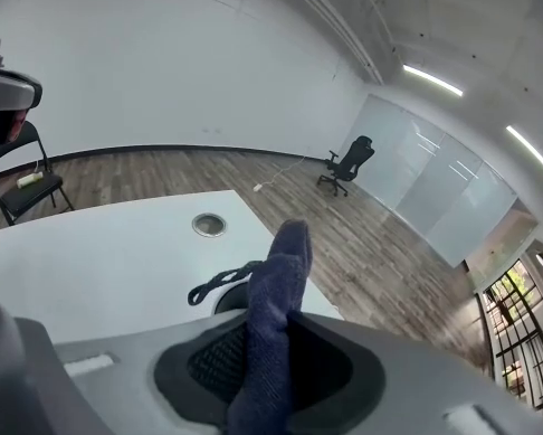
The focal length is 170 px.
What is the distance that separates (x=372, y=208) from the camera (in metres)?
3.018

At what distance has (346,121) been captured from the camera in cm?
373.8

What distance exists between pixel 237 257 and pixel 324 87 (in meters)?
3.818

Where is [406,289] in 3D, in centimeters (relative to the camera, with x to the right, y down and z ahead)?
(149.5, 76.7, 147.7)

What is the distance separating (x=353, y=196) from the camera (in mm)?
3141

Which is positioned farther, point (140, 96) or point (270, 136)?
point (270, 136)

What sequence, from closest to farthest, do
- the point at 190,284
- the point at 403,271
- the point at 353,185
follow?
the point at 190,284, the point at 403,271, the point at 353,185

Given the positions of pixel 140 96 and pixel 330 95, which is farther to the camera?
pixel 330 95

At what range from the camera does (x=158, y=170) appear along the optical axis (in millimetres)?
1696

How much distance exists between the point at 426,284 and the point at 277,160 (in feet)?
10.332

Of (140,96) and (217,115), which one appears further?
(217,115)

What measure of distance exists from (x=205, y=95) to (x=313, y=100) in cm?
203.5

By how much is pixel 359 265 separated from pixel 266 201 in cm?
119.9

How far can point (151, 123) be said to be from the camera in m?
1.798

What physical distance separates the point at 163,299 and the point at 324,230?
5.910 ft

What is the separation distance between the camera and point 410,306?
1.283m

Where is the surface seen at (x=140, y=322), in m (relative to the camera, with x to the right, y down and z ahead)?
(-0.152, 0.118, 0.144)

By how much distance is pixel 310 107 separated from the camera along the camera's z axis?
9.844 ft

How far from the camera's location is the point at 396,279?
5.142 ft

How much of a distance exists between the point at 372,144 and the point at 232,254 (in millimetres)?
4471

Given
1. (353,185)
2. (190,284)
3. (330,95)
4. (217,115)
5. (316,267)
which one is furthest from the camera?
(353,185)

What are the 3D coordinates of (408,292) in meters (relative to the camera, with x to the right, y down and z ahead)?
(1.507, 0.796, 1.445)

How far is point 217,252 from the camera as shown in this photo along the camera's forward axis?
26.3 cm
